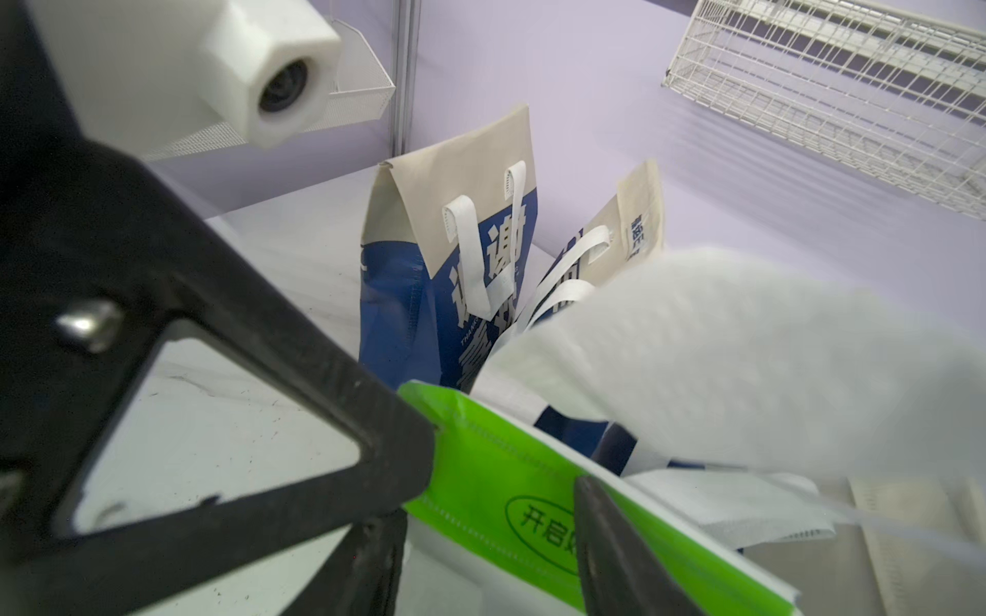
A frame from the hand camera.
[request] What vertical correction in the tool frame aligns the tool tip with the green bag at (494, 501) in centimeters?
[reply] 0.2 centimeters down
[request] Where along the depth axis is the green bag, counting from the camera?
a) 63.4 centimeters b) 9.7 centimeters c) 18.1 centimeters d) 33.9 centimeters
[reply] b
